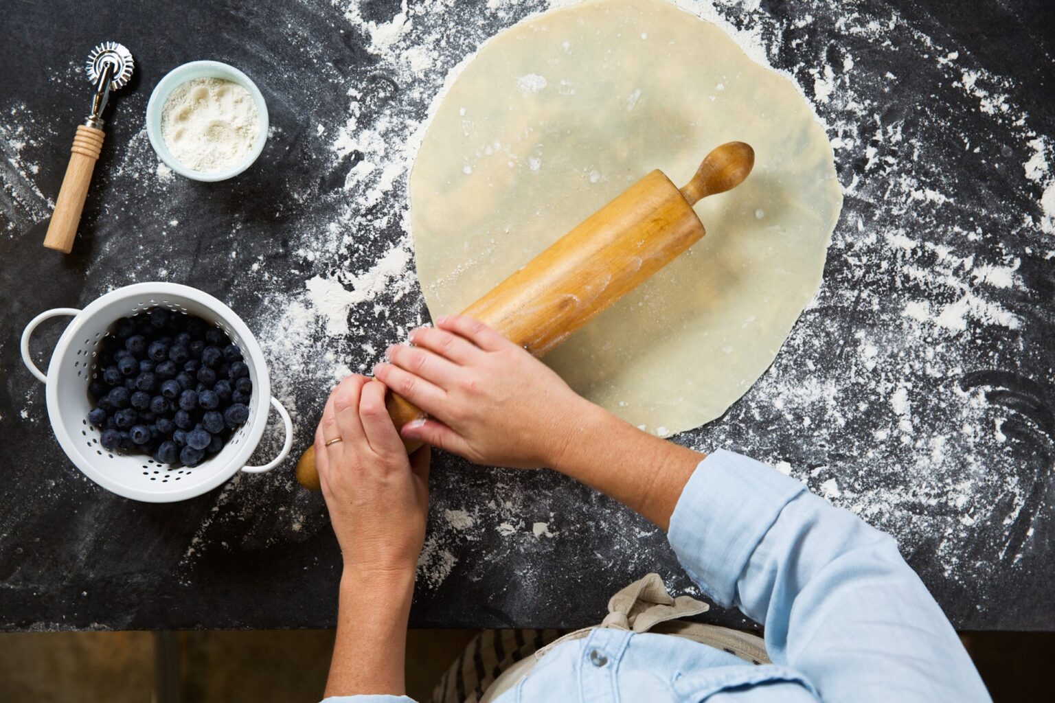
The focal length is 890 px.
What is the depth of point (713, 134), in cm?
75.6
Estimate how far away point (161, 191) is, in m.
0.760
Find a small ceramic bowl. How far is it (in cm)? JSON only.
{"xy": [183, 78], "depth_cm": 72.1}
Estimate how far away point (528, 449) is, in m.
0.674
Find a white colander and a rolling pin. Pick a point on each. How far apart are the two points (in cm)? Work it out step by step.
White colander: at (79, 401), depth ~ 65.6 cm
Rolling pin: at (591, 268), depth ~ 67.5 cm
Offset across the image ~ 39.0 cm
Depth offset = 67.5 - 65.6 = 1.9 cm
Distance = sqrt(offset across the image**2 + depth offset**2) = sqrt(39.0**2 + 1.9**2) = 39.0 cm
